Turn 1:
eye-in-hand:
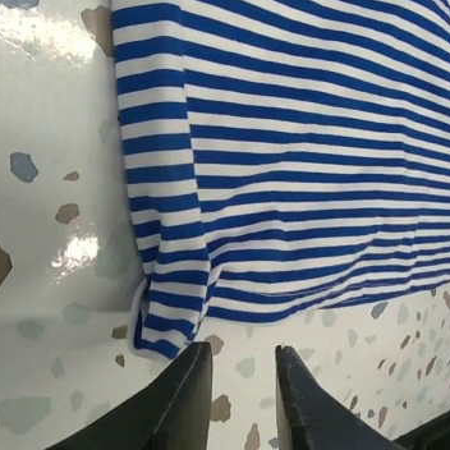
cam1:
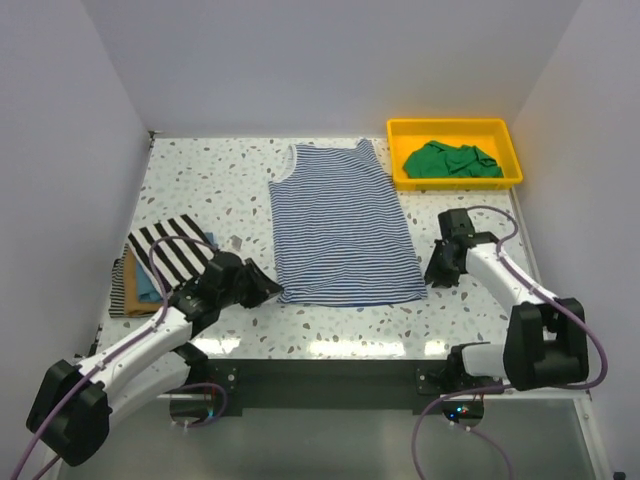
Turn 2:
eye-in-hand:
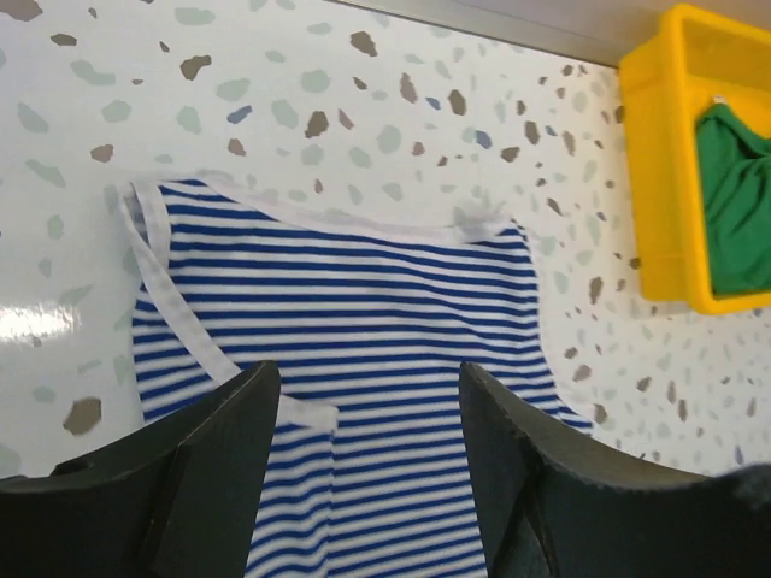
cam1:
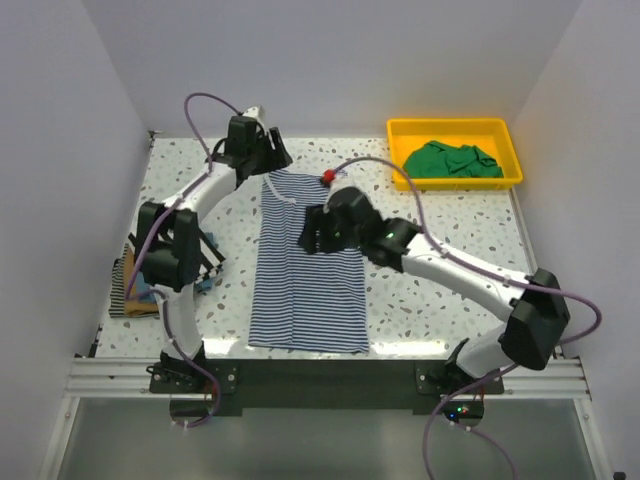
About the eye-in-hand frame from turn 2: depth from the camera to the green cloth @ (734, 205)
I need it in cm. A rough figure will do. 43 cm from the camera.
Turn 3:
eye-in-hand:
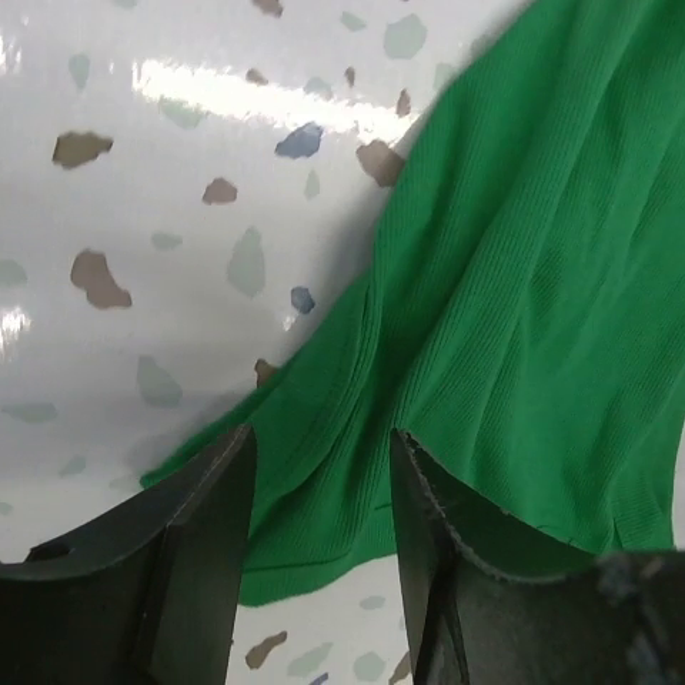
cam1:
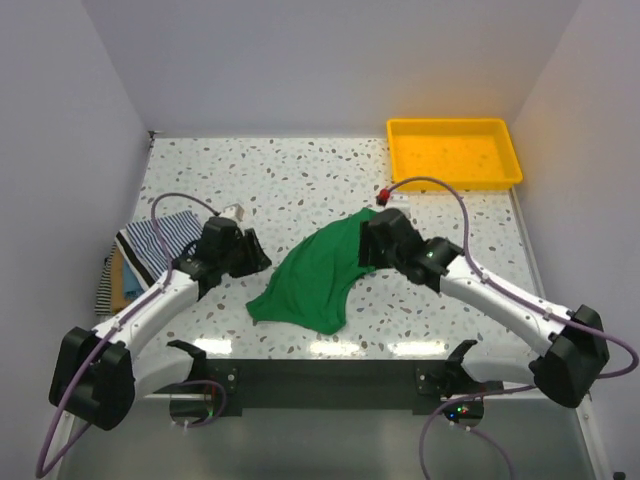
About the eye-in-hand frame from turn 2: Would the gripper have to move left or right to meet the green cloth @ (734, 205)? It's right for the green cloth @ (734, 205).
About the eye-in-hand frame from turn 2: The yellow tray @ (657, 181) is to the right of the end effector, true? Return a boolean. True
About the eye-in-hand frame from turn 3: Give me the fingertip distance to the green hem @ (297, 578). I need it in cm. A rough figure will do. Something like 7 cm.
